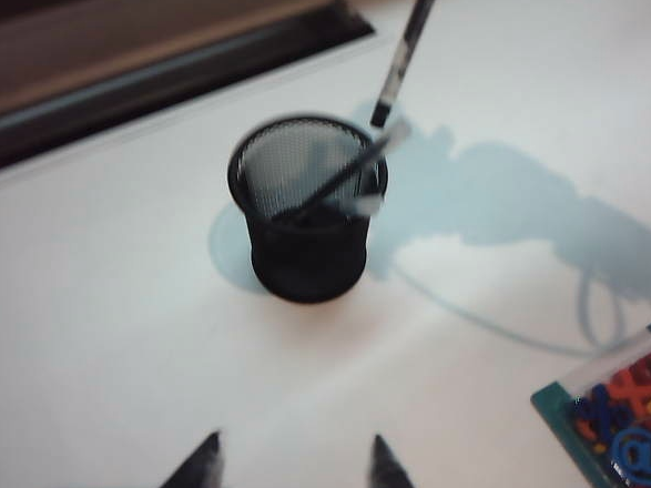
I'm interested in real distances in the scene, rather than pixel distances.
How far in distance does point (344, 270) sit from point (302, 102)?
18.5 cm

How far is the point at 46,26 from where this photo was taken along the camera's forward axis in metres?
0.432

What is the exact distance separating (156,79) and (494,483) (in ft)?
1.377

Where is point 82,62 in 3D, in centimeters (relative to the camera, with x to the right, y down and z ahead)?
(-21.8, -16.3, 46.7)

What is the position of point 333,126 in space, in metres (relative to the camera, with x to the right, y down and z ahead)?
(0.005, -0.072, 0.309)

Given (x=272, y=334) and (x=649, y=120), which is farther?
(x=649, y=120)

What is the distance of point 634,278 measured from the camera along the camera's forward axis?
0.363m

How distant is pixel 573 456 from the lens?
11.68 inches

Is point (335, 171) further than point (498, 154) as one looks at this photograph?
No

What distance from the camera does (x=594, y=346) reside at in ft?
1.099

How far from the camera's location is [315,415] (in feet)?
1.013

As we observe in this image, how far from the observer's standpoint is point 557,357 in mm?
330

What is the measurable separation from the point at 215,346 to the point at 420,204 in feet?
0.617

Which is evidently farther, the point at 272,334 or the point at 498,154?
the point at 498,154

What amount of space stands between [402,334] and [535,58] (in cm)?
32.5

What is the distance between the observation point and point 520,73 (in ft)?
1.567

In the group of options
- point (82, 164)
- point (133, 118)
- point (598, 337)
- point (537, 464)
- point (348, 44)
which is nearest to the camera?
point (537, 464)

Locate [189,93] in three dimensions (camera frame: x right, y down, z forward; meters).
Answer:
(-0.121, -0.133, 0.456)

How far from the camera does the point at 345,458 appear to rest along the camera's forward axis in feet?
0.971

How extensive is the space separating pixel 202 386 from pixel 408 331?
0.454 feet

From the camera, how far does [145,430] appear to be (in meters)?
0.303

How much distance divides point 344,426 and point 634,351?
20.2 cm

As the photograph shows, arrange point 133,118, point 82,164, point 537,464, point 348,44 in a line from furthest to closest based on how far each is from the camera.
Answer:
point 348,44, point 133,118, point 82,164, point 537,464
